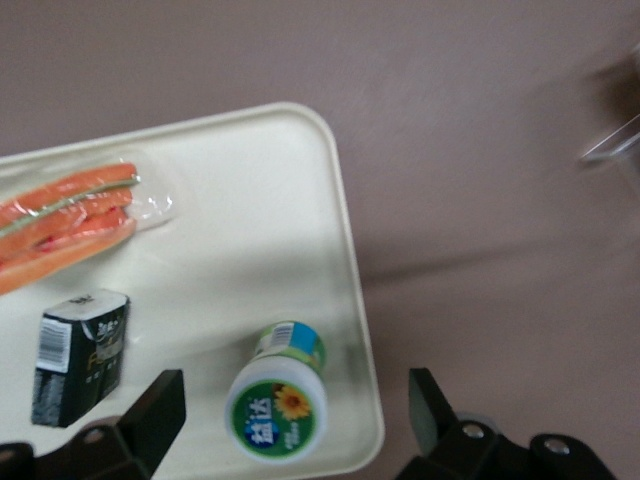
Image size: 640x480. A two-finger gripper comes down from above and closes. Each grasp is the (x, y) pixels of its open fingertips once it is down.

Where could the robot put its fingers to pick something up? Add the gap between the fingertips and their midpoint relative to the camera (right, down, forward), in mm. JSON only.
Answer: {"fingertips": [[35, 350], [138, 366]], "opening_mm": 72, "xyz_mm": [-162, 80, 261]}

